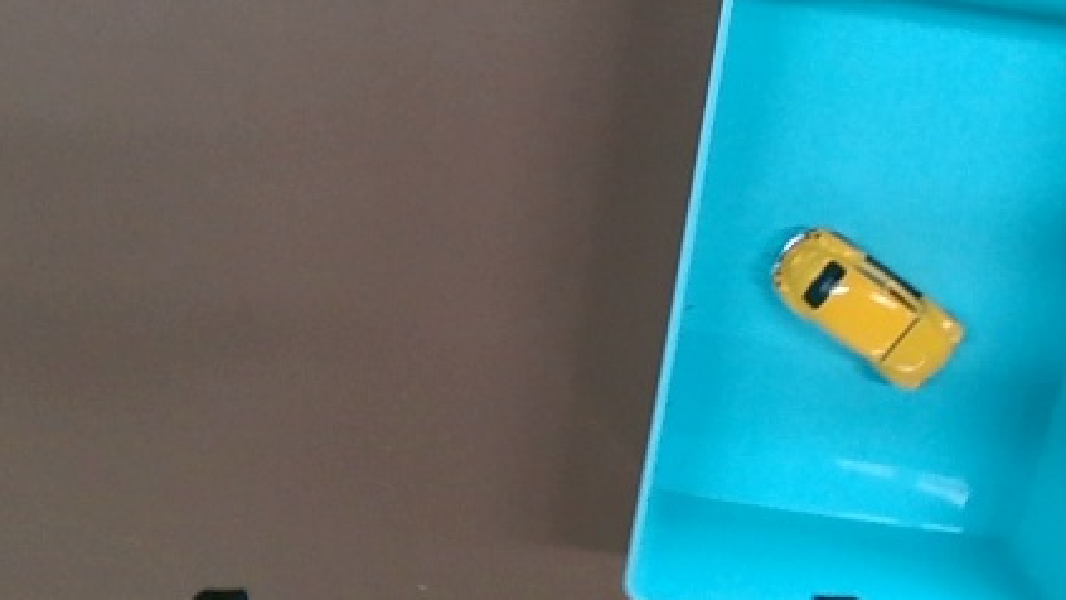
0.11 m of clearance, enough for the car? -> Yes
Find the depth of the car. No need to be exact. Tell me briefly. -> Looks like 0.50 m.
What does the car measure lengthwise? No need to be exact. Tell me briefly. -> Approximately 0.10 m.
